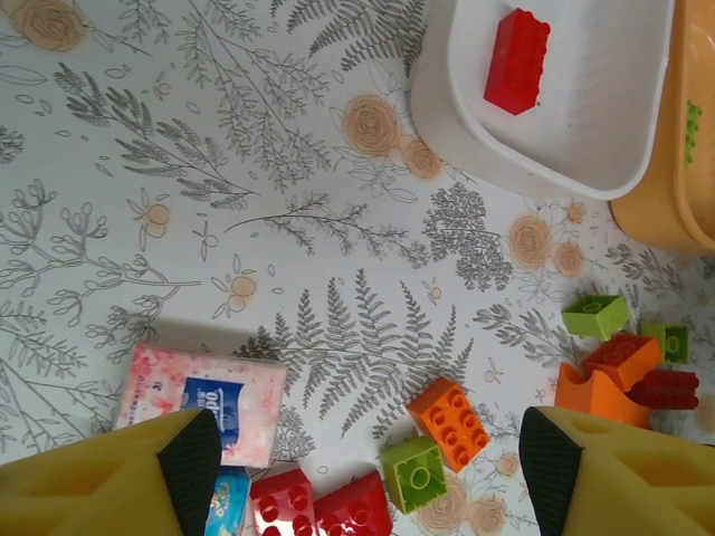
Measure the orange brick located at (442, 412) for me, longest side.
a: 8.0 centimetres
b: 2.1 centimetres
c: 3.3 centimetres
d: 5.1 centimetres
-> d
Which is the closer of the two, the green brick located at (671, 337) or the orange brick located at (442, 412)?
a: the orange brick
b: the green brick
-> a
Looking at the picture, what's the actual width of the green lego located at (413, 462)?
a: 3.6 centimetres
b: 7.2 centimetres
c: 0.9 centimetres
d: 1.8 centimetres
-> a
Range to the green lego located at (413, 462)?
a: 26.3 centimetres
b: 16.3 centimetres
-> a
